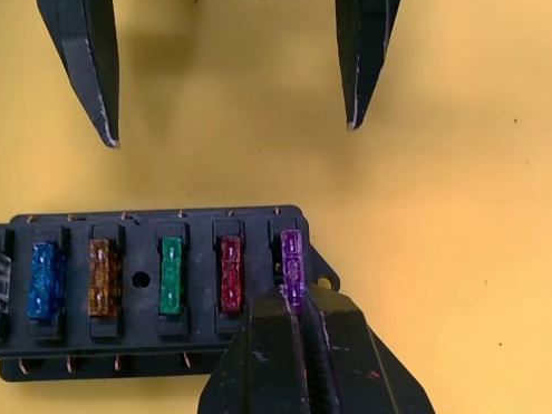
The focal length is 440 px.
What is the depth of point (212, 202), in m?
0.150
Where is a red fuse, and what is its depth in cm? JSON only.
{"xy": [231, 246], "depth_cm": 12.0}
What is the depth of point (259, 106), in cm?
15.9
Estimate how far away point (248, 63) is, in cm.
16.2
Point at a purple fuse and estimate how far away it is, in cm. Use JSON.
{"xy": [291, 239], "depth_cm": 11.6}
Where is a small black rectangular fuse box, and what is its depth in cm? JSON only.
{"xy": [139, 270], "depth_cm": 12.0}
